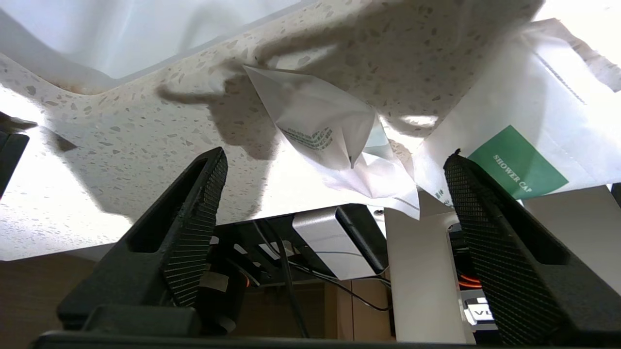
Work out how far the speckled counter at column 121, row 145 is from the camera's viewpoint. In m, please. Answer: 0.160 m or so.
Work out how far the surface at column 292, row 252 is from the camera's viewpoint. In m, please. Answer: 0.402 m or so.
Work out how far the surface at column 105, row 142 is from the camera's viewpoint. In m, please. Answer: 0.158 m or so.
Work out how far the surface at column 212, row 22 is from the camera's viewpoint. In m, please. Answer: 0.126 m or so.
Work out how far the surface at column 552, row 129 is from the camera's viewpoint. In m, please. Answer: 0.105 m or so.
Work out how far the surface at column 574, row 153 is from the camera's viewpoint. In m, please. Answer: 0.106 m or so.
